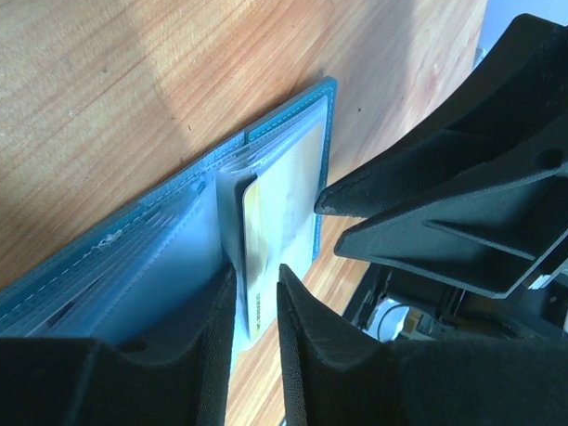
<question>At what distance from the camera does the spot at 81,91 appear?</question>
<answer>approximately 7.8 centimetres</answer>
<question>The spot at 140,293 vs the spot at 535,83: is the first one nearer the camera? Return a boolean.</question>
<answer>true</answer>
<question>Next: the spot at 406,274 or the spot at 565,232, which is closer to the camera?</question>
<answer>the spot at 565,232</answer>
